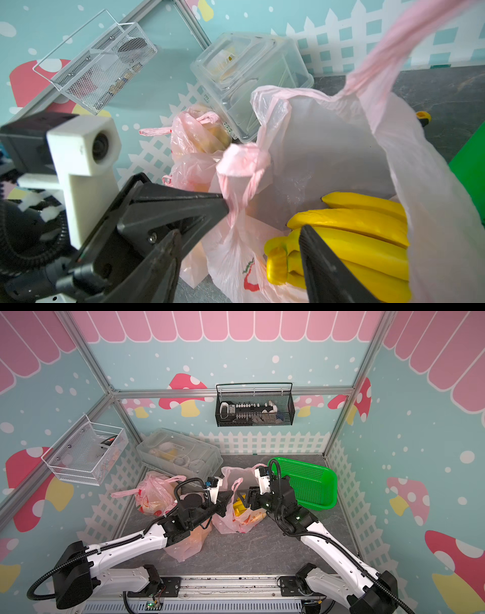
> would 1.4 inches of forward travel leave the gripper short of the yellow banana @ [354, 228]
Yes.
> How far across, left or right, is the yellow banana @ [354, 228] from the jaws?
Right: 5.4 inches.
